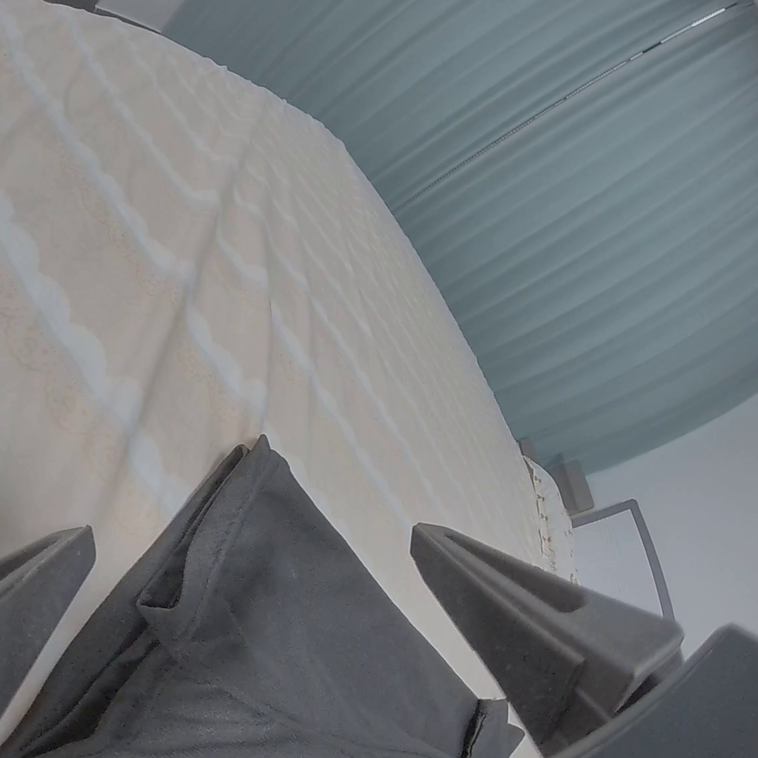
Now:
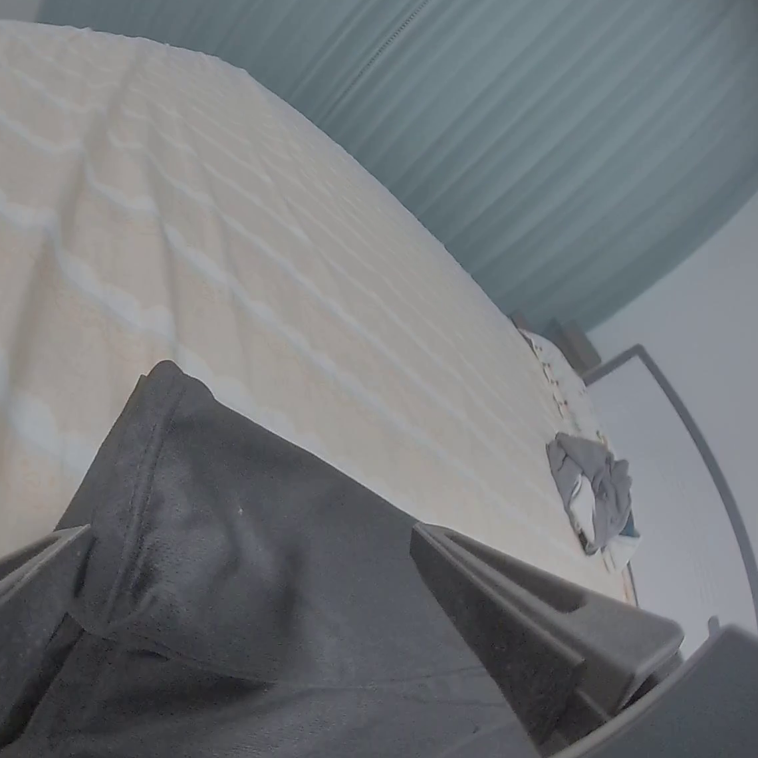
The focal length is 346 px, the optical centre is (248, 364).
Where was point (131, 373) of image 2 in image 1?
[225, 434]
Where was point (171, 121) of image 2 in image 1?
[282, 189]
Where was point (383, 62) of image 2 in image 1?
[468, 172]
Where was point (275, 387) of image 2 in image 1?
[325, 472]
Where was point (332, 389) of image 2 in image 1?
[365, 484]
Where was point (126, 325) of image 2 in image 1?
[228, 388]
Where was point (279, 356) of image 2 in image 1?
[333, 444]
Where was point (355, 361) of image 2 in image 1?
[387, 462]
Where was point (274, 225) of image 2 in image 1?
[347, 317]
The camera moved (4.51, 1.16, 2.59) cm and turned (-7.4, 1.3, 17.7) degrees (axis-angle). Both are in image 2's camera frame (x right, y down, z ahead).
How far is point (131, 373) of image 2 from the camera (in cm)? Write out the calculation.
In image 1: (225, 434)
Lens distortion: small
Corrected for the turn = (225, 434) rotated by (7.4, -1.3, -17.7) degrees = (233, 394)
Disparity in x = 233 - 131 = 102 px
Pixels from centre = 233 - 248 = -15 px
Depth = (focal length * move right - pixels from centre * move ahead) / disparity = (346 * 4.51 - (-15) * 2.59) / 102 = (1560.46 - (-38.85)) / 102 = 1599.31 / 102 = 15.7 cm
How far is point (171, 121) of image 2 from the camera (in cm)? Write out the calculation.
In image 1: (282, 189)
Lens distortion: too large to triangulate
Depth by eye: about 33.6 cm
